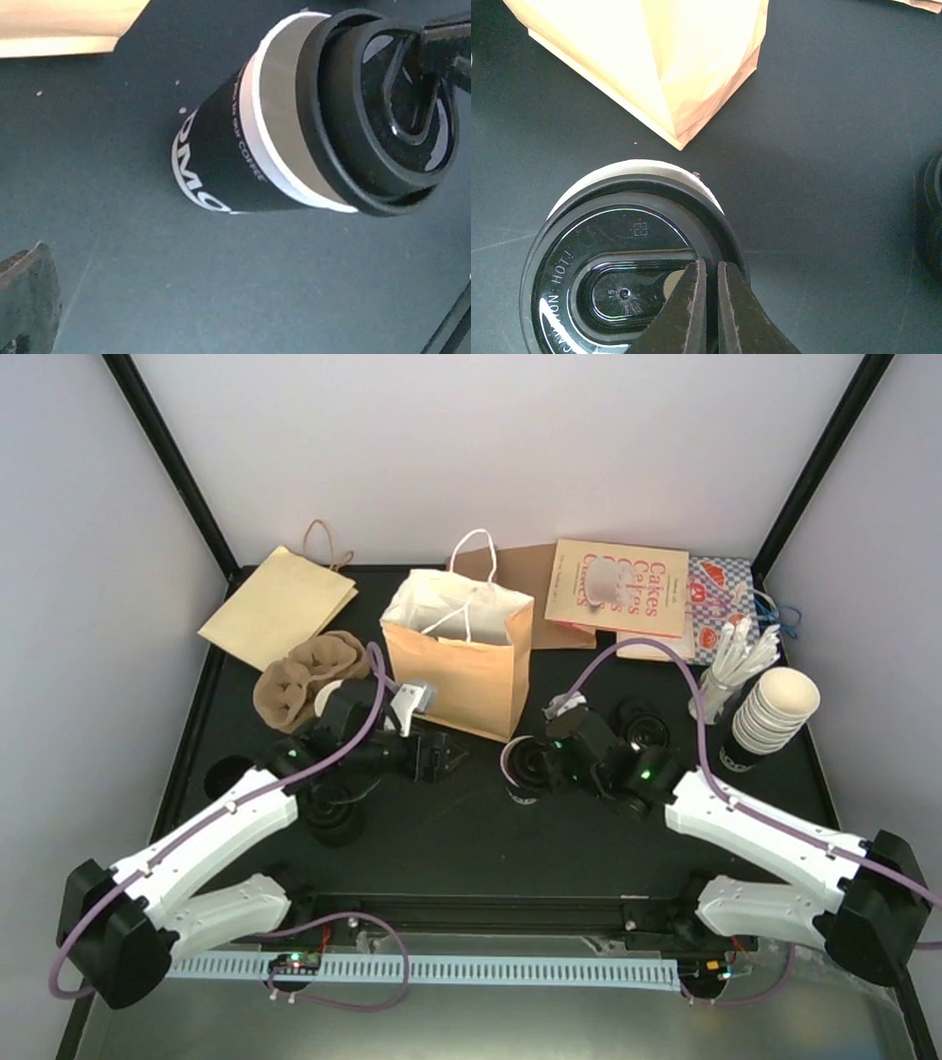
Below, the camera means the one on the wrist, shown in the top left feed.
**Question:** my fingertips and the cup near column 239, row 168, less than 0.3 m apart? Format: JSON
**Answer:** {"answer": true}

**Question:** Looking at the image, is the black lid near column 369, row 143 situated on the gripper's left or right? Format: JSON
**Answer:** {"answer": "right"}

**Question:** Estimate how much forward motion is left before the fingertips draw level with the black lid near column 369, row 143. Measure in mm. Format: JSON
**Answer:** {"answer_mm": 87}

